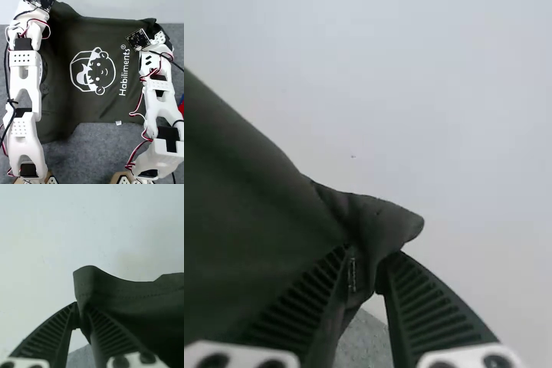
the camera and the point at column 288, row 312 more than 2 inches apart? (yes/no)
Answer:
yes
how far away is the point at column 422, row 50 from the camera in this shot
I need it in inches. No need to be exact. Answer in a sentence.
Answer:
Along the camera's viewing axis, the point at column 422, row 50 is 11 inches out.
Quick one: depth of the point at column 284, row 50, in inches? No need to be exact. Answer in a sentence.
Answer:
Along the camera's viewing axis, the point at column 284, row 50 is 12 inches out.
